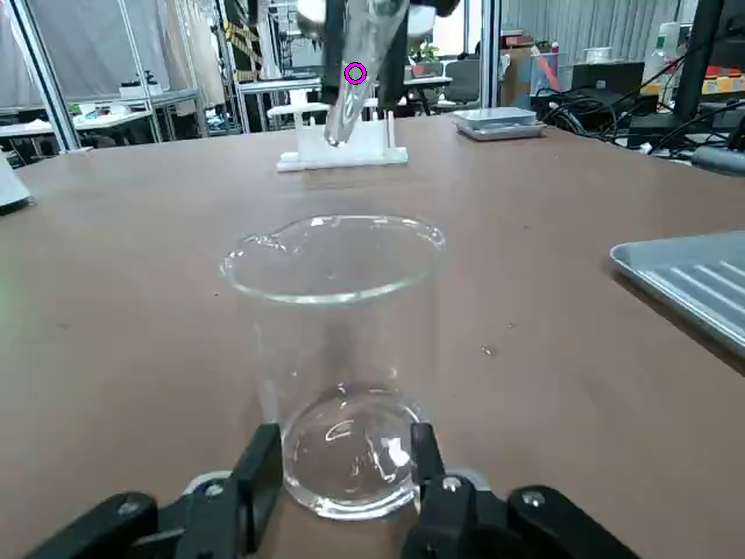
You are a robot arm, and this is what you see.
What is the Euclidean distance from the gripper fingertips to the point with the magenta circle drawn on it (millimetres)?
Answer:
248 mm.
